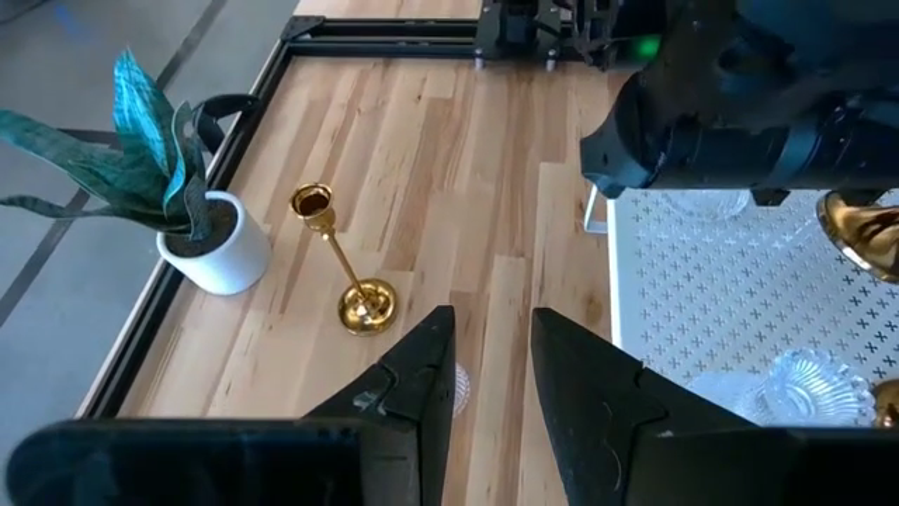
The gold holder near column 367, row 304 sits 40.0 centimeters from the gripper's fingertips.
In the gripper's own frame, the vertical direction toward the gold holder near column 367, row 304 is down.
